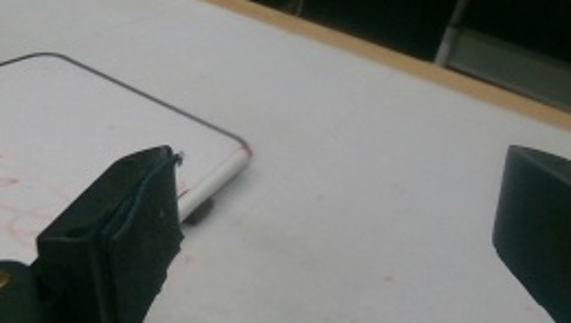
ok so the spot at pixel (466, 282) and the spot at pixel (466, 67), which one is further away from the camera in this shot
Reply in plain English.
Between the spot at pixel (466, 282) and the spot at pixel (466, 67), the object deeper in the scene is the spot at pixel (466, 67).
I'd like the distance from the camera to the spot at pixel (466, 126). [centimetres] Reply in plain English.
From the lens, the spot at pixel (466, 126) is about 39.6 cm away.
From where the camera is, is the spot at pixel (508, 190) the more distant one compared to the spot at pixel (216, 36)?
no
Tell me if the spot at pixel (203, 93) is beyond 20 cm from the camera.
yes
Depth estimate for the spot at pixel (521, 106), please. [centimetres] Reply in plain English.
The camera depth at the spot at pixel (521, 106) is 47.0 cm.
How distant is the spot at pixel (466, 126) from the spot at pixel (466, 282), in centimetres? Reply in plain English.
Straight-line distance, the spot at pixel (466, 282) to the spot at pixel (466, 126): 18.1 cm.
